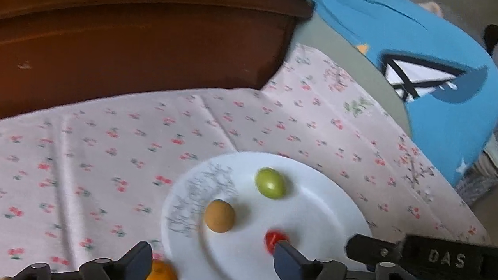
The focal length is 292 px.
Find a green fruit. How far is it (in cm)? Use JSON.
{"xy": [269, 183], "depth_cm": 28.2}
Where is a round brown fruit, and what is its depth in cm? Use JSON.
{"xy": [219, 215], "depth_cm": 24.6}
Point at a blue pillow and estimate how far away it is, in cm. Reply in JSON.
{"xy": [408, 44], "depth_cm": 25.6}
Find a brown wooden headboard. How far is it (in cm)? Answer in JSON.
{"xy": [135, 44], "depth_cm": 33.3}
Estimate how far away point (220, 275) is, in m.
0.222
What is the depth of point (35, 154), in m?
0.282
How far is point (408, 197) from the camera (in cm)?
29.3
